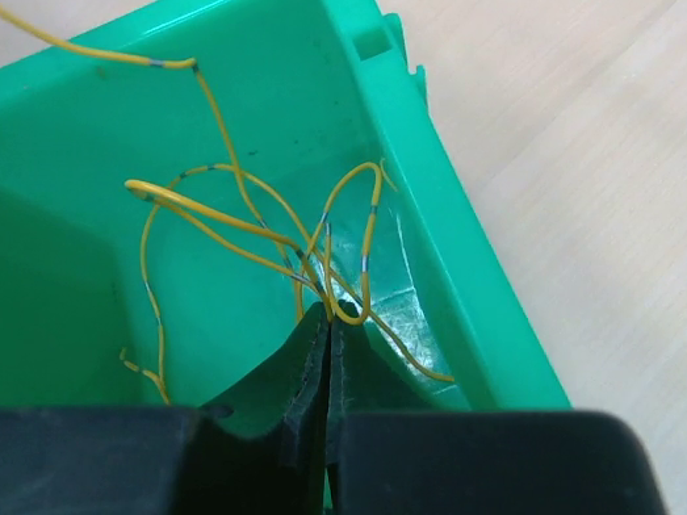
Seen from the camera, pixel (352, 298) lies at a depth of 16 cm.
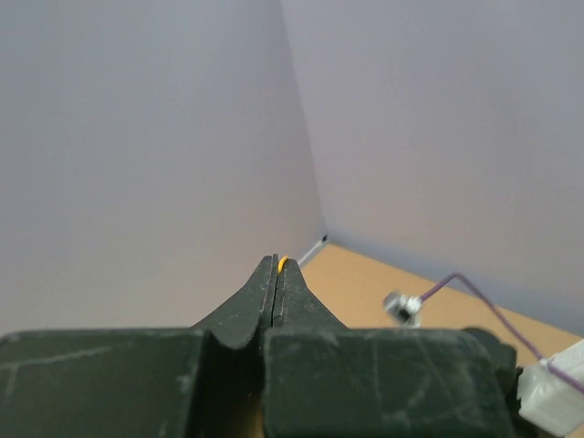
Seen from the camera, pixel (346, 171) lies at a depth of 91 cm.
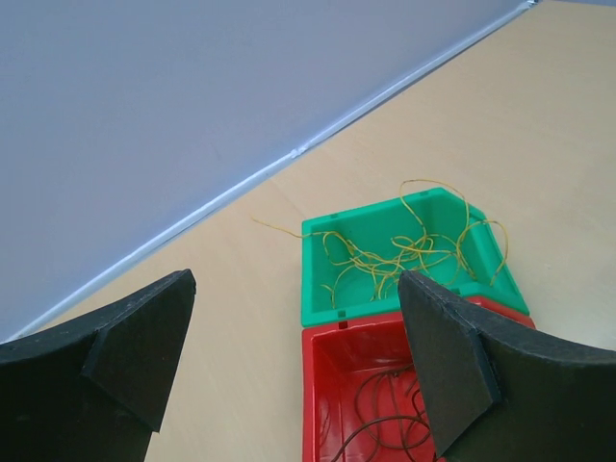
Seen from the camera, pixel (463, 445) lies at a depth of 9 cm.
